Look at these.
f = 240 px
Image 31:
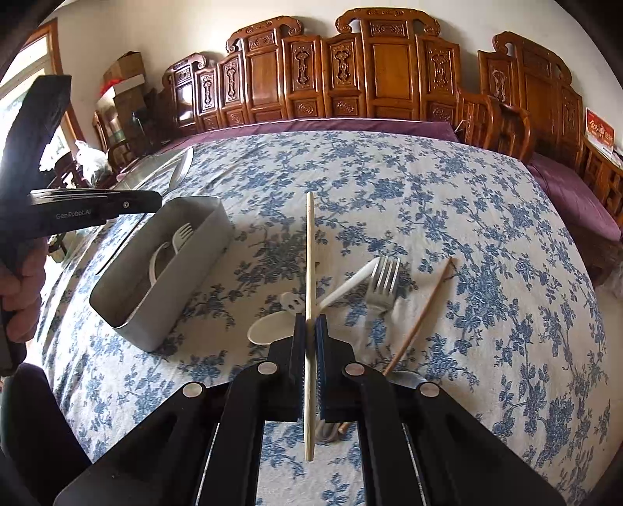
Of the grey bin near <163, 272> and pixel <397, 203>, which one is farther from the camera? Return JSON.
{"result": "pixel <397, 203>"}
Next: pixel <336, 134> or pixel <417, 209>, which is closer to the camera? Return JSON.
{"result": "pixel <417, 209>"}
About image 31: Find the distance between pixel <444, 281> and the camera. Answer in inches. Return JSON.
{"result_in": 8.6}
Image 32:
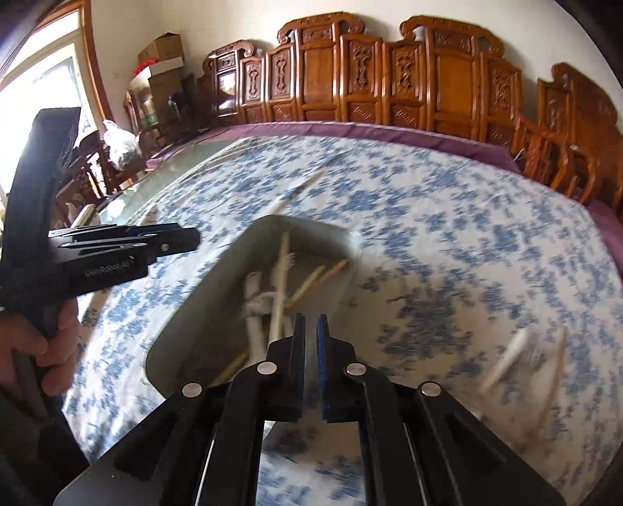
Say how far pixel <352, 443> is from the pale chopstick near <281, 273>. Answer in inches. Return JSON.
{"result_in": 6.6}
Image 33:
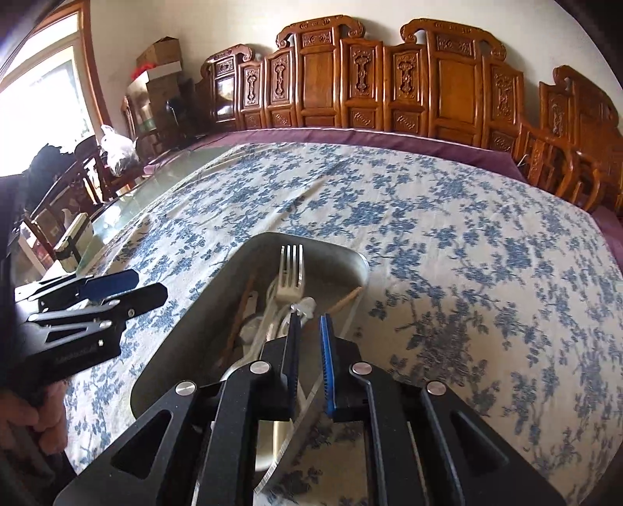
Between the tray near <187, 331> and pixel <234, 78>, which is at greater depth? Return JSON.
{"result": "pixel <234, 78>"}
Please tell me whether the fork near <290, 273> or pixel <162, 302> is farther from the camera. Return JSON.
{"result": "fork near <290, 273>"}
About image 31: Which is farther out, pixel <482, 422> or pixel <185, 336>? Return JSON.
{"result": "pixel <185, 336>"}
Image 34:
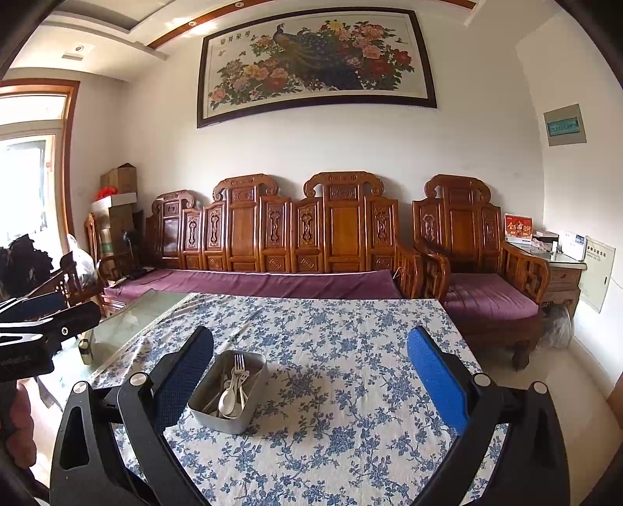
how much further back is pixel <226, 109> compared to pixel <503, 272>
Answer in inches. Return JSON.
{"result_in": 9.6}
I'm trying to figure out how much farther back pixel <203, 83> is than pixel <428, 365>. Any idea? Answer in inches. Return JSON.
{"result_in": 52.7}
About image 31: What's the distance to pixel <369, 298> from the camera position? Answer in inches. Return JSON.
{"result_in": 8.6}
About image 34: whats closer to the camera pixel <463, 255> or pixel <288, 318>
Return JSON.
{"result": "pixel <288, 318>"}
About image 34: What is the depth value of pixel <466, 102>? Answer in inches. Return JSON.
{"result_in": 45.8}
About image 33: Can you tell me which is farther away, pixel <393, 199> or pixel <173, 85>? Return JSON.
{"result": "pixel <173, 85>"}
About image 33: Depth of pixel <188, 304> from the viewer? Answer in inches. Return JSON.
{"result_in": 9.8}
